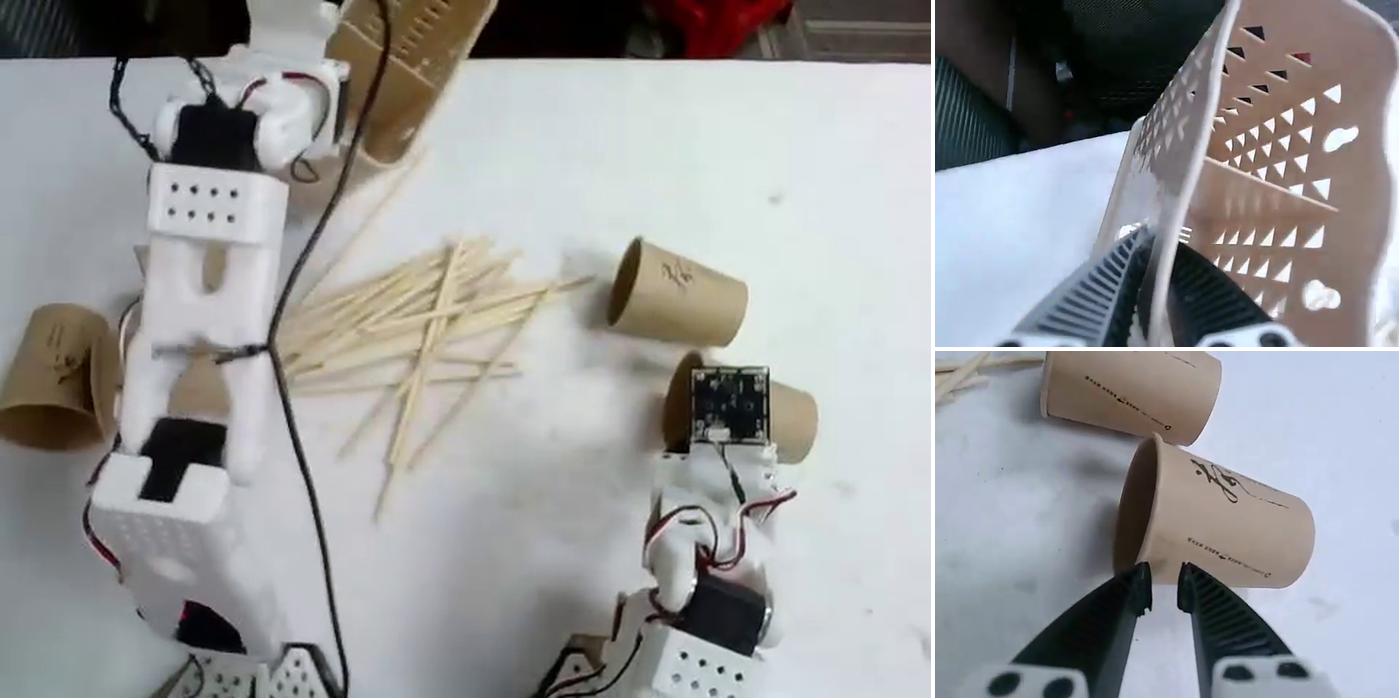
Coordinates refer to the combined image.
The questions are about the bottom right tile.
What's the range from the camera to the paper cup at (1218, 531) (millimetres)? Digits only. 134
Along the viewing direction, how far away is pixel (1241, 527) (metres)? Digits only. 0.138
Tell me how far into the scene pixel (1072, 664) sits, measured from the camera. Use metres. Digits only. 0.080
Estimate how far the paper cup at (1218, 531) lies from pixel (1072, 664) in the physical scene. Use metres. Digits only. 0.076
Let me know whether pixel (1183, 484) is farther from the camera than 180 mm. No.
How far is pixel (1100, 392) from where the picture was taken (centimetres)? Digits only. 15.9
